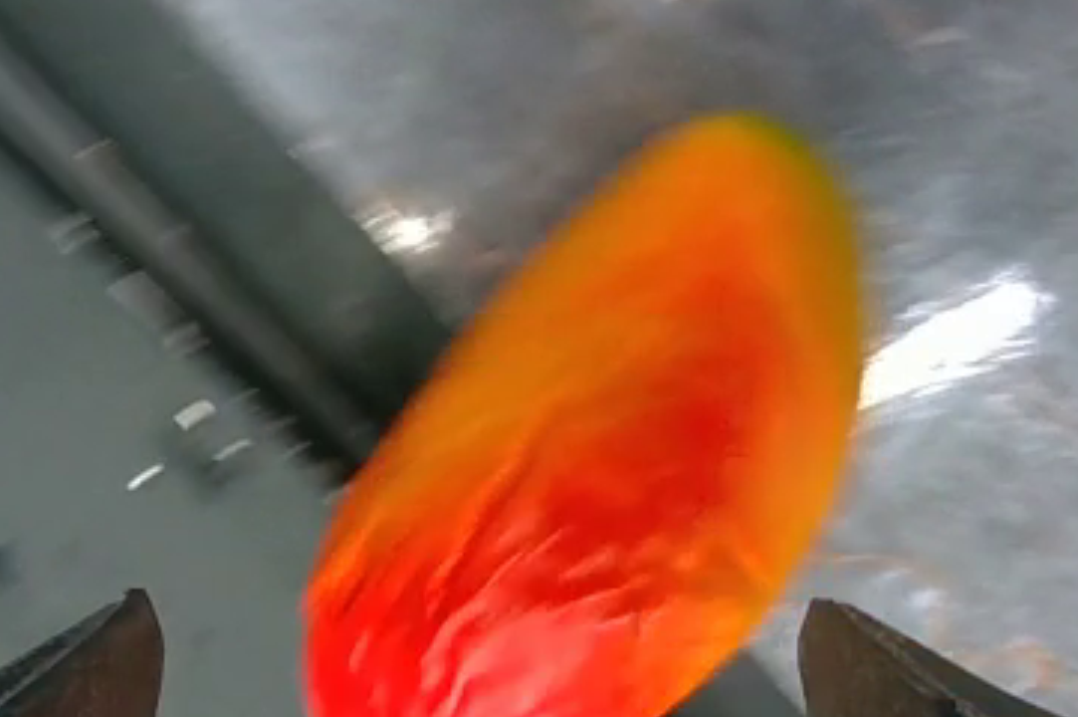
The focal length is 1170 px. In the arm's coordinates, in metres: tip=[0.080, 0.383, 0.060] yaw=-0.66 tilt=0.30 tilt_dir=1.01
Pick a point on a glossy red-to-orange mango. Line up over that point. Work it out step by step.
Glossy red-to-orange mango: at (592, 458)
Spot straight below the gripper: (478, 623)
Error right in the picture ≈ 0.013 m
Error up in the picture ≈ 0.022 m
Picture right, in the arm's axes = (cos(yaw), sin(yaw)) = (cos(-0.66), sin(-0.66)) = (0.790, -0.613)
Picture up, in the arm's axes = (-sin(yaw), cos(yaw)) = (0.613, 0.790)
Move = error right · picture right + error up · picture up = 0.013 · (0.790, -0.613) + 0.022 · (0.613, 0.790) = (0.024, 0.009) m
Goal = tip + move = (0.080, 0.383) + (0.024, 0.009) = (0.104, 0.392) m
Distance to move = √(0.024² + 0.009²) = 0.026 m
Lined up before the move (within 0.02 m)? 0.026 ≥ 0.02, so no
